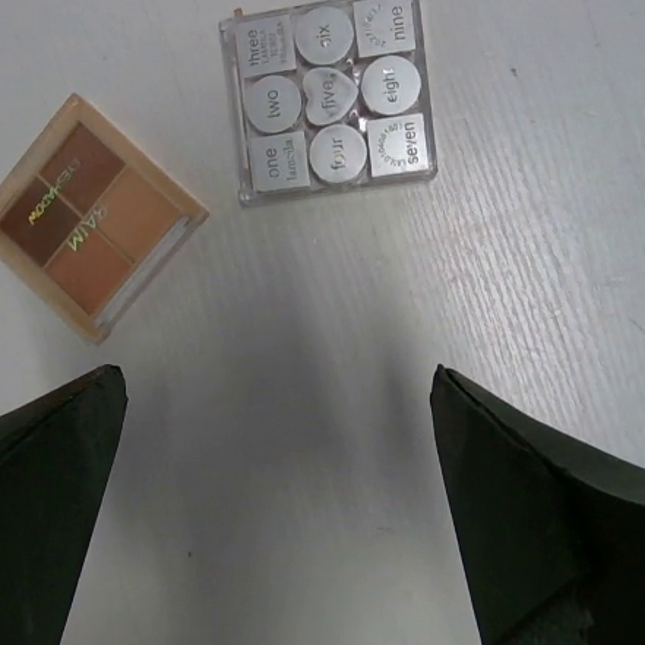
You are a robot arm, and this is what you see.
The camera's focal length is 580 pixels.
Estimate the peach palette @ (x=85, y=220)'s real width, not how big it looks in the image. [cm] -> 6.9
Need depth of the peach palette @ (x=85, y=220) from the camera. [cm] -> 21.8
